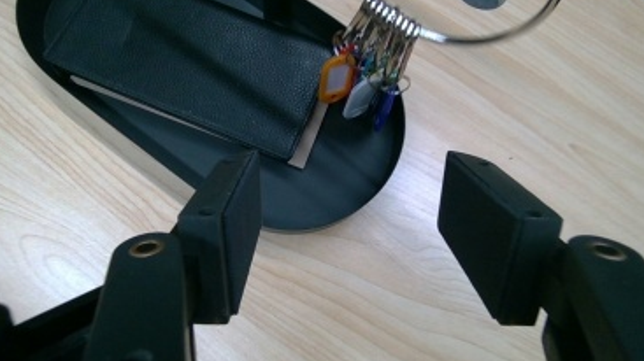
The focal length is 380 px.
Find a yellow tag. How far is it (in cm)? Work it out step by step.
Position in the image: (337, 70)
Opposite edges: (322, 76), (352, 80)
Apparent span = √((352 − 322)² + (80 − 76)²) = 30 px
True span ≈ 2.0 cm
Depth = focal length × true span / apparent span = 380 × 2.0 / 30 = 25.3 cm
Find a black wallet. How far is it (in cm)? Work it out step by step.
Position in the image: (206, 65)
Opposite edges: (73, 14), (312, 104)
Apparent span = √((312 − 73)² + (104 − 14)²) = 255 px
True span ≈ 18.2 cm
Depth = focal length × true span / apparent span = 380 × 18.2 / 255 = 27.1 cm
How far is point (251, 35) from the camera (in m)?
0.271
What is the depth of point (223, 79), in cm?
26.2
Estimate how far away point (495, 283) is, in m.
0.079
